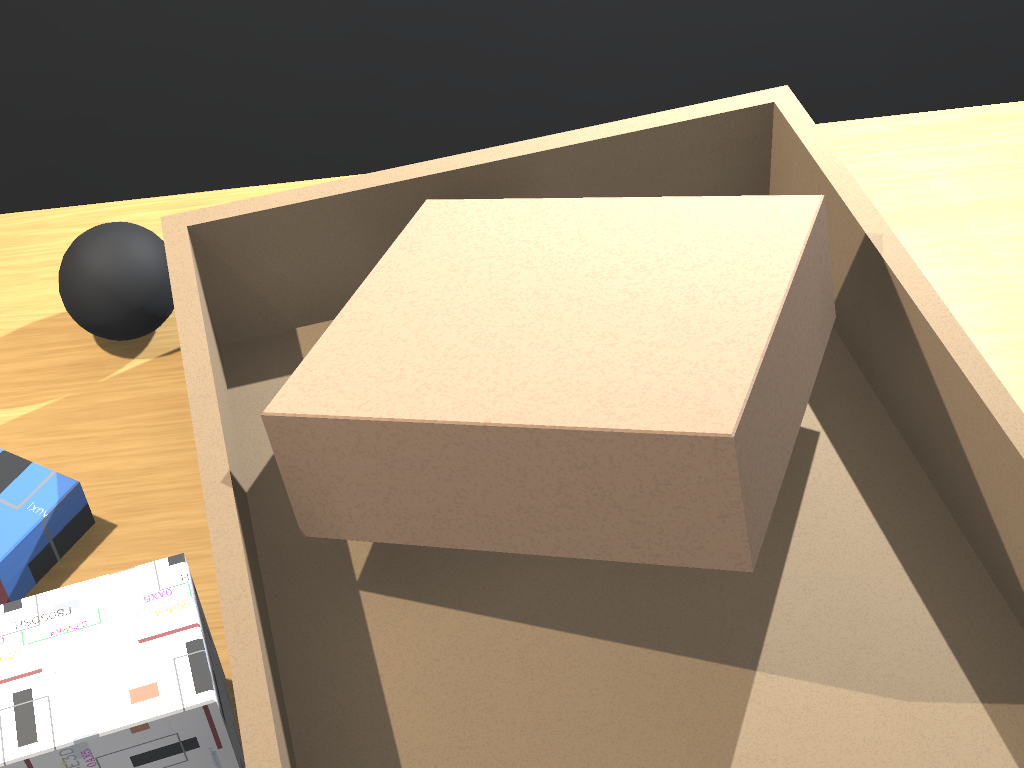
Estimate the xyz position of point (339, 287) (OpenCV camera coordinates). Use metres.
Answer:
(-0.082, -0.046, 0.745)

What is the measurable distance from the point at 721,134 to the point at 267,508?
0.904 feet

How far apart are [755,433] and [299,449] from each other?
0.171 meters

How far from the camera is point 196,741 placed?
52.2 centimetres

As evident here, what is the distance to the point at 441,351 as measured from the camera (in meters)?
0.599

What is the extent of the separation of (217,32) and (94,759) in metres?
0.648

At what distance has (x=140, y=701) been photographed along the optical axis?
51.3 centimetres

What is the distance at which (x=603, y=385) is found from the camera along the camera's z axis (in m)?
0.558

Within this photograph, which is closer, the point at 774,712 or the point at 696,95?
the point at 774,712

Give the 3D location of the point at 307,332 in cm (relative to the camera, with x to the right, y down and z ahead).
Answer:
(-9.8, -2.5, 75.2)

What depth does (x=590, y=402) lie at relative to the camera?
0.550 metres

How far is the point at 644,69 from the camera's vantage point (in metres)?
1.097

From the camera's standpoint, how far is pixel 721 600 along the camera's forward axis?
24.33 inches

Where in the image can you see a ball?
(116, 281)

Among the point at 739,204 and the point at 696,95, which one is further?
the point at 696,95

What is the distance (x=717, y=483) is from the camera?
0.532m

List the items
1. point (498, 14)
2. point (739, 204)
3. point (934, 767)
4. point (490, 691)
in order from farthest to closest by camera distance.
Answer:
point (498, 14)
point (739, 204)
point (490, 691)
point (934, 767)

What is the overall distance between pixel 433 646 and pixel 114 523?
0.525ft
